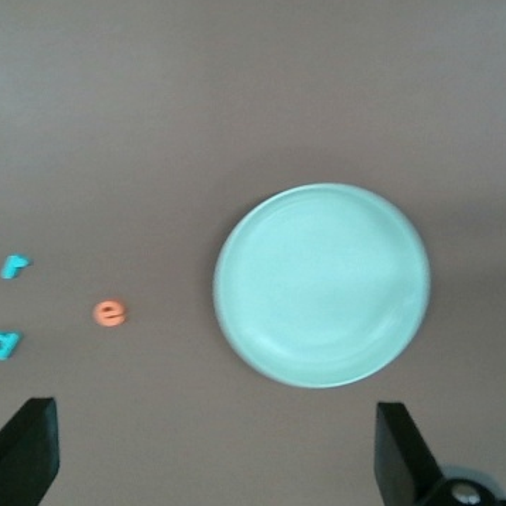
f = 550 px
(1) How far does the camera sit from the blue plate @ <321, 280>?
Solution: 0.534 m.
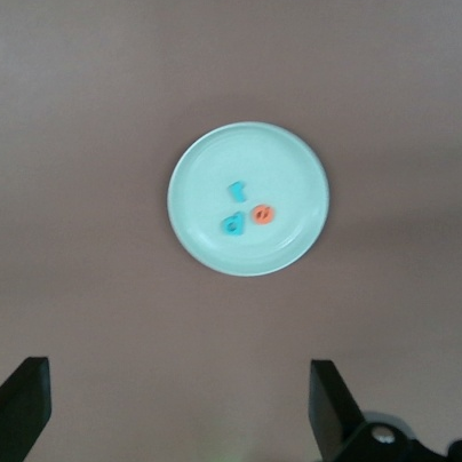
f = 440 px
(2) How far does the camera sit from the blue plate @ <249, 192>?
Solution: 0.571 m.
